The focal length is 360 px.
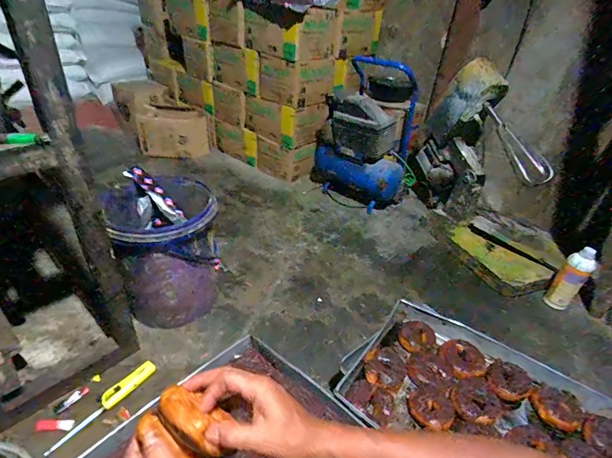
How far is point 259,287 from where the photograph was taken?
1307 millimetres

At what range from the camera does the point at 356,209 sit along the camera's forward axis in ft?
6.194

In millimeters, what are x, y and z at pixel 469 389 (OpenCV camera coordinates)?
(374, 367, 819)

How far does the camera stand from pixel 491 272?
1442 millimetres

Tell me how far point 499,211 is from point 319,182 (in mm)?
938

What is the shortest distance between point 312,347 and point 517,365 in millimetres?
560

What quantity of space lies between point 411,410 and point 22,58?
98.4 cm

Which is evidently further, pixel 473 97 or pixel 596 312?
pixel 473 97

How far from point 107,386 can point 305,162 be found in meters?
1.470

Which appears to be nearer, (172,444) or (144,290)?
(172,444)

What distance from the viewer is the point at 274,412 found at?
14.26 inches

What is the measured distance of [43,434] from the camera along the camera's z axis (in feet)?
2.690

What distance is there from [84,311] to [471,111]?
1612 mm

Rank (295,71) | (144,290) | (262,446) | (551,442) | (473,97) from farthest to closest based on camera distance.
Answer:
(295,71) > (473,97) > (144,290) > (551,442) > (262,446)

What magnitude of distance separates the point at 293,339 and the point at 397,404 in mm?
436

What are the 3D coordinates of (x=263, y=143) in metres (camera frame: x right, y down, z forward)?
(-0.255, -0.515, 2.166)

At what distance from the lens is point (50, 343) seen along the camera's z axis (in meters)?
1.036

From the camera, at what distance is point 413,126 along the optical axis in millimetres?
1715

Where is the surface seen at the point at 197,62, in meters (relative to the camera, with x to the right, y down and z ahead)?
(-0.659, -1.016, 2.181)

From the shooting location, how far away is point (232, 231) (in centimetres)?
168.1

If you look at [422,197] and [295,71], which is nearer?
[295,71]

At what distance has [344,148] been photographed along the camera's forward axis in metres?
1.832

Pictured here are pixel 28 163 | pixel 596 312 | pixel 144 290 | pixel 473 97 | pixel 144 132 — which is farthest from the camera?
pixel 144 132
